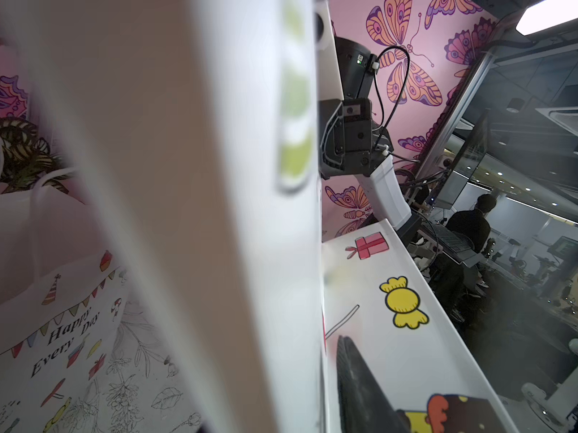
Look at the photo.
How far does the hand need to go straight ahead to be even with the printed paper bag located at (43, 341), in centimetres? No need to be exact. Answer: 11cm.
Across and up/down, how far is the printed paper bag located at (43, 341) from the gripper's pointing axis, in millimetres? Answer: Left: 271mm / down: 138mm.
